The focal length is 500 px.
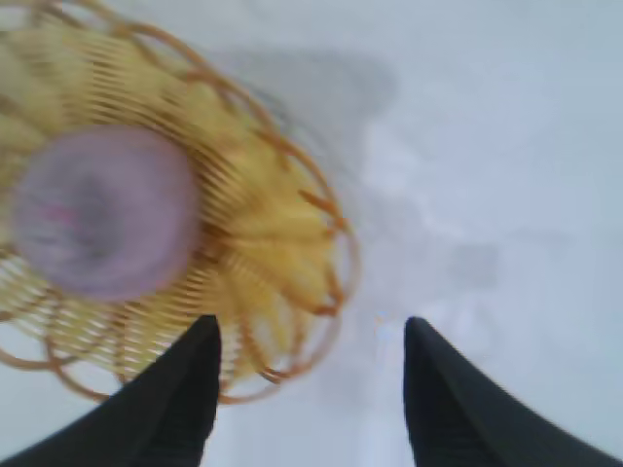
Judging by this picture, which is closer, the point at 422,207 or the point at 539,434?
the point at 539,434

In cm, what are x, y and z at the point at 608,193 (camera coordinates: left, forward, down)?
(-13.3, 22.8, -1.4)

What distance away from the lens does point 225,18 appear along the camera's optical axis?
0.21m

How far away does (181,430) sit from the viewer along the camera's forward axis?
90 mm

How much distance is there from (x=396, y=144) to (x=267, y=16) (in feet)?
0.26

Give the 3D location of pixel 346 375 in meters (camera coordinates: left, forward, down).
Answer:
(-0.015, 0.237, 0.072)

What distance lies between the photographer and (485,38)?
0.22 metres

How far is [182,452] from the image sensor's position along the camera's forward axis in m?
0.09

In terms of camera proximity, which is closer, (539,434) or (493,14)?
(539,434)

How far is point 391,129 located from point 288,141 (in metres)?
0.05

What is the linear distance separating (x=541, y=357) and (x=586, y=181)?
0.278 ft

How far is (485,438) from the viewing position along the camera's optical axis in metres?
0.07

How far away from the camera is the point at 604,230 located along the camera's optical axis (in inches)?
9.08

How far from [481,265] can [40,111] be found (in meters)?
0.20

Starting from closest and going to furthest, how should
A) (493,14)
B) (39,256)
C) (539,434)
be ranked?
(539,434) → (39,256) → (493,14)

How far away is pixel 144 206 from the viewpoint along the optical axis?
0.18m

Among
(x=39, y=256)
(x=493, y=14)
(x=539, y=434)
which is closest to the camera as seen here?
(x=539, y=434)

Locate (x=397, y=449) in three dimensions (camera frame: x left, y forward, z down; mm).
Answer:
(-40, 244, 110)

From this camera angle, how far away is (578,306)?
23.6 centimetres

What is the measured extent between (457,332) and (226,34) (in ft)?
0.56

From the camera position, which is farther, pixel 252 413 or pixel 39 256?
pixel 252 413

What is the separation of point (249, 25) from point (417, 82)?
0.08 meters

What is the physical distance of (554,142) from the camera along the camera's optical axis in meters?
0.22
